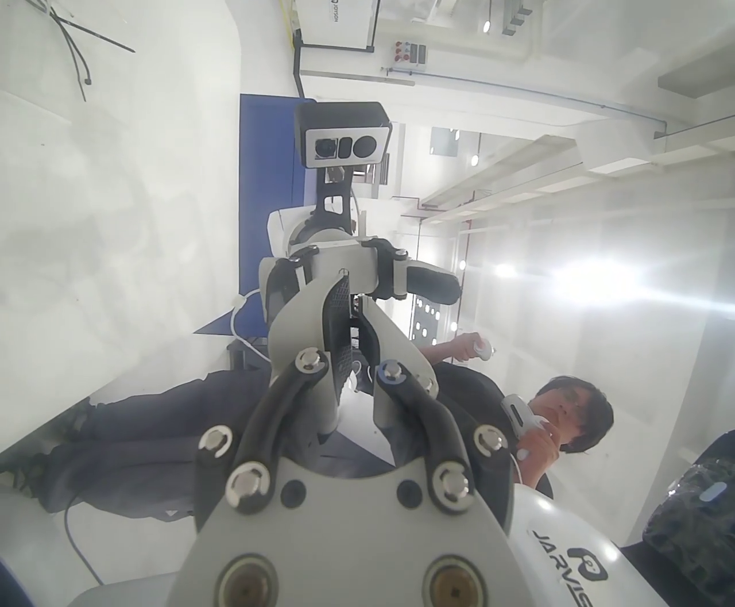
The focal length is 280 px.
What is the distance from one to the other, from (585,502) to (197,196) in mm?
5969

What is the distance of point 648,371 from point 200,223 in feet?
17.998

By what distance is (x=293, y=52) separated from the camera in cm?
352.6

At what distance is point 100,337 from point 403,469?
34.8cm

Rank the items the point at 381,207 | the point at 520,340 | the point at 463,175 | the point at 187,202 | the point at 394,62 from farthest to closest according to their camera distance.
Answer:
the point at 381,207, the point at 463,175, the point at 520,340, the point at 394,62, the point at 187,202

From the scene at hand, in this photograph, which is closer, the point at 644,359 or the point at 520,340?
the point at 644,359

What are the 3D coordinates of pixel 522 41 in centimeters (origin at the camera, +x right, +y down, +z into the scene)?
(229.9, -363.6, 349.8)

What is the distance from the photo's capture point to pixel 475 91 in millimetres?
3643

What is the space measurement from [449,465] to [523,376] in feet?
20.966

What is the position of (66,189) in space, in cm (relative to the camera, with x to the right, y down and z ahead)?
(-25.8, -10.0, 22.4)

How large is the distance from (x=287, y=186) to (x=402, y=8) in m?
5.178

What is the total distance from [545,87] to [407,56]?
1973mm

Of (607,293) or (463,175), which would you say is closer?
(607,293)

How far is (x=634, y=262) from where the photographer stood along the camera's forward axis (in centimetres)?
388.5

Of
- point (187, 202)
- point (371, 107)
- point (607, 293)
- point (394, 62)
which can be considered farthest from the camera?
point (607, 293)

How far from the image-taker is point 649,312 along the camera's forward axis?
365.9 centimetres

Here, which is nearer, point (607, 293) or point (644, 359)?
point (644, 359)

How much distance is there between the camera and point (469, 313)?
23.023ft

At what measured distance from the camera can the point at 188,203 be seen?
42.6 cm

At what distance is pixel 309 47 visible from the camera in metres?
3.603

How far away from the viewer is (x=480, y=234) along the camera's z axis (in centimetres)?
684.0

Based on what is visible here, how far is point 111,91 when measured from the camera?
0.849 feet

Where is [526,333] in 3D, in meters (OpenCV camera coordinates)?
(3.451, 0.609, 5.510)
